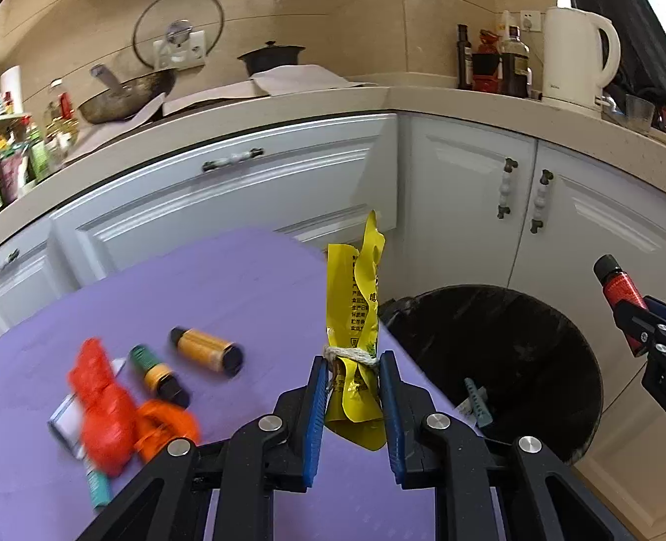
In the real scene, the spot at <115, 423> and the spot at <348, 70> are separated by 117.5 centimeters, point to point.
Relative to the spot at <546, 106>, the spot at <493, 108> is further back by 9.2 centimeters.
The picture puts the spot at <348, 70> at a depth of 94.4 centimeters.
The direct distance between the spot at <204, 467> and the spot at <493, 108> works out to 57.7 centimeters.
